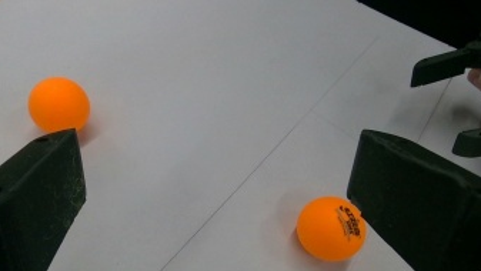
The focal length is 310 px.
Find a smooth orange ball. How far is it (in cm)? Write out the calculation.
Pixel: (59, 101)
Opposite edges: (29, 104), (89, 104)
Size in pixels = 89 − 29 = 60 px
Physical size ≈ 3.8 cm
Distance = focal length × physical size / size in pixels = 310 × 3.8 / 60 = 19.6 cm
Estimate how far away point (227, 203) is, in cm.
21.7
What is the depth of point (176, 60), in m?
0.297
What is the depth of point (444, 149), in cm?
28.6
